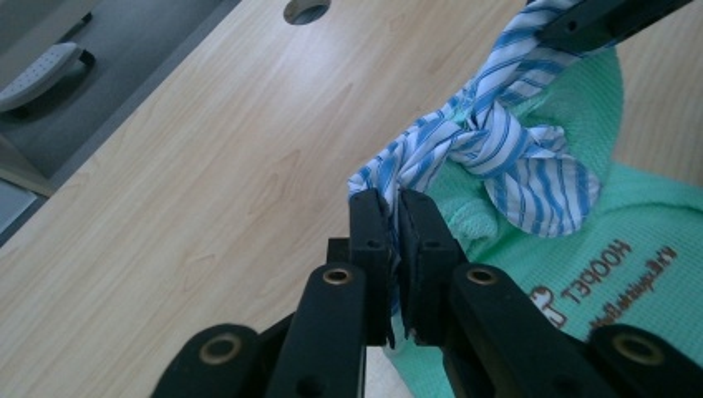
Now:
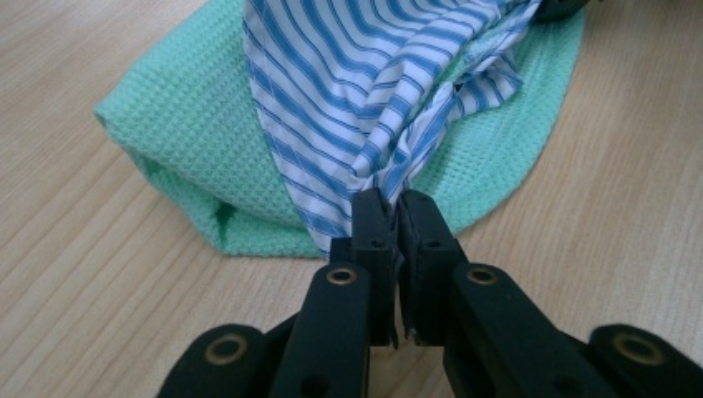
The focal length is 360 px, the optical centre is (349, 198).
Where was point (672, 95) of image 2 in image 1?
out of view
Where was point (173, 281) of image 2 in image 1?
out of view
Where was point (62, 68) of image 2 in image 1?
hidden
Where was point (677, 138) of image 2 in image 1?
out of view
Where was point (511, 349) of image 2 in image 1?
on the gripper
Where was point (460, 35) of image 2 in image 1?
out of view
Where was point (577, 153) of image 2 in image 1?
out of view
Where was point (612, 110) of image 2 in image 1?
out of view
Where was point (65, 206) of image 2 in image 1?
out of view
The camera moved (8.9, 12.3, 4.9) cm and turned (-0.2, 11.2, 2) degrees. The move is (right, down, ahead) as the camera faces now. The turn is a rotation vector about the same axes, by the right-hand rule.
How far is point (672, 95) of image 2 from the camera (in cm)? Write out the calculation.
Same point in image 1: out of view, so can't triangulate
Depth ≈ 13.0 cm
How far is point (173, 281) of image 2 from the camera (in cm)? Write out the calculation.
Same point in image 1: out of view, so can't triangulate
Depth ≈ 11.7 cm
